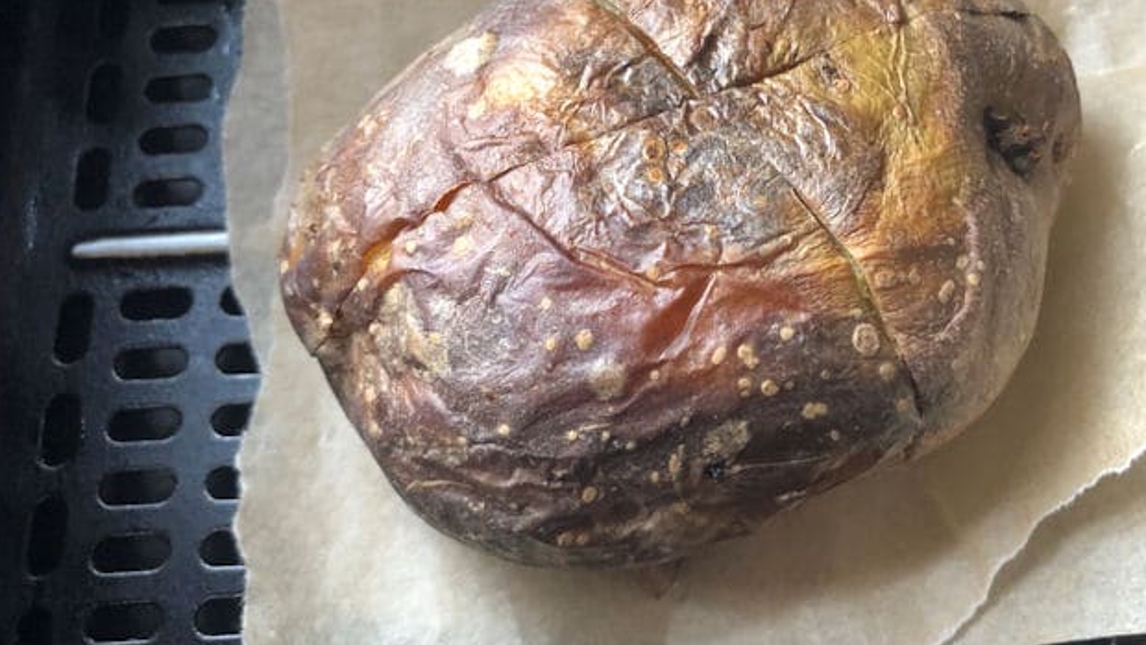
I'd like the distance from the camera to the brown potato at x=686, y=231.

12.3 in

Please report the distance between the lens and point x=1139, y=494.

14.1 in

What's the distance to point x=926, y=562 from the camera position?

14.1 in

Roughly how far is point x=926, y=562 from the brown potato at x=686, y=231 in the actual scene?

3.6 in

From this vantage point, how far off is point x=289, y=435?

14.3 in

